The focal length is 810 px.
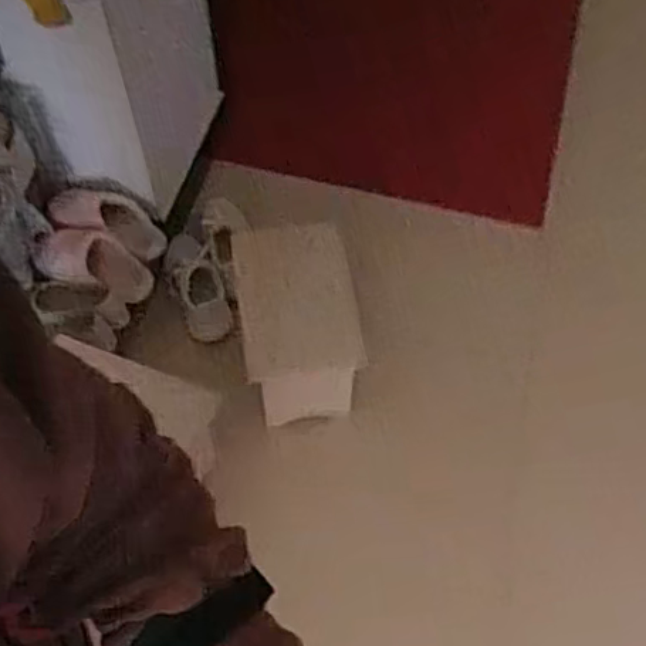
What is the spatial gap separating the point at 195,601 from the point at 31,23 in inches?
44.34

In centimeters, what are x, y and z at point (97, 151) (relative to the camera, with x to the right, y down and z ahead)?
(-44.0, -33.5, 159.2)

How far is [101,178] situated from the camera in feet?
5.49

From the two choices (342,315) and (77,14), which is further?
(342,315)

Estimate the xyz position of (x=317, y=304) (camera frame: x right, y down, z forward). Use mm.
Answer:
(-12, -37, 1628)

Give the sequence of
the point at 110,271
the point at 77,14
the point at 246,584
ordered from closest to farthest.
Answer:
the point at 246,584
the point at 77,14
the point at 110,271

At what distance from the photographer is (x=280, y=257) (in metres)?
1.62

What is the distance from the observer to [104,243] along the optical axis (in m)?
1.59

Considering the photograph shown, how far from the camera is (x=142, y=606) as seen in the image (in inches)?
15.31

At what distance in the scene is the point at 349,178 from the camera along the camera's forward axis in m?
1.82

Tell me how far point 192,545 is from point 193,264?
4.057ft

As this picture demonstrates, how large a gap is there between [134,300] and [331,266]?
15.53 inches

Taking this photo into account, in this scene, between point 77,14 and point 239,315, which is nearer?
point 77,14

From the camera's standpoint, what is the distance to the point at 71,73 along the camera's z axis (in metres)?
1.38

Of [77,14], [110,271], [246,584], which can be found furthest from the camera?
[110,271]

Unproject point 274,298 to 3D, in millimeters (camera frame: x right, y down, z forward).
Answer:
(-98, -49, 1633)

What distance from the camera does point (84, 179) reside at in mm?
1688

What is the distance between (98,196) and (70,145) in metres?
0.11

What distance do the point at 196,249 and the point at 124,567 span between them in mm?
1386

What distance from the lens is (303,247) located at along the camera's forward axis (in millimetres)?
1594

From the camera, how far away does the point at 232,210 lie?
167.1cm

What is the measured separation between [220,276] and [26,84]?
1.633 feet
